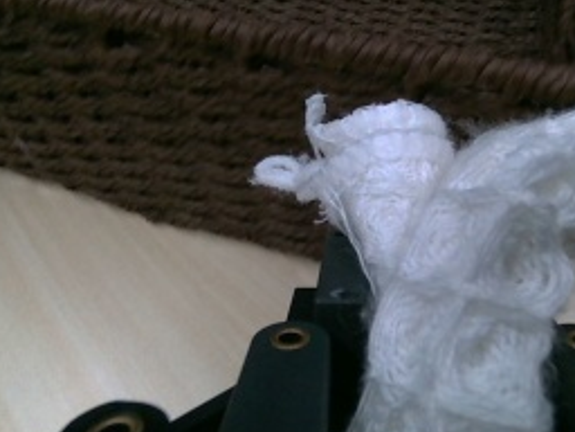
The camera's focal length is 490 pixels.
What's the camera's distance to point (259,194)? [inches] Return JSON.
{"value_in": 8.3}

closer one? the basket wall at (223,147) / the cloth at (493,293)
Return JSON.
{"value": "cloth"}

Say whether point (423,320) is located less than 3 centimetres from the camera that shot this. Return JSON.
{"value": false}

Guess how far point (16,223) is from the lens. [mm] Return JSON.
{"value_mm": 277}

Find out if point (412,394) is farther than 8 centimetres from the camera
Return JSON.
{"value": false}

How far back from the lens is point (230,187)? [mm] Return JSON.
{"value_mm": 215}

